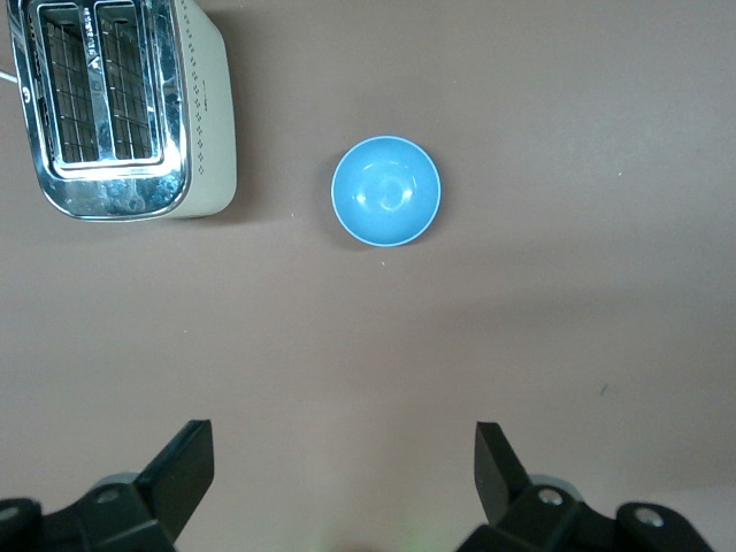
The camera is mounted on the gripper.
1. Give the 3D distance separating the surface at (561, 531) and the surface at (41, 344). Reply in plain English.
Going straight from the surface at (561, 531) to the surface at (41, 344) covers 76 cm.
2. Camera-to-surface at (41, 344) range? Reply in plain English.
The depth of the surface at (41, 344) is 64 cm.
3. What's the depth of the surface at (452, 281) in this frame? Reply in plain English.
The surface at (452, 281) is at a depth of 63 cm.
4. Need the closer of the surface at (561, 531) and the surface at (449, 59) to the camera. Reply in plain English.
In this photo, of the surface at (561, 531) and the surface at (449, 59), the one closer to the camera is the surface at (561, 531).
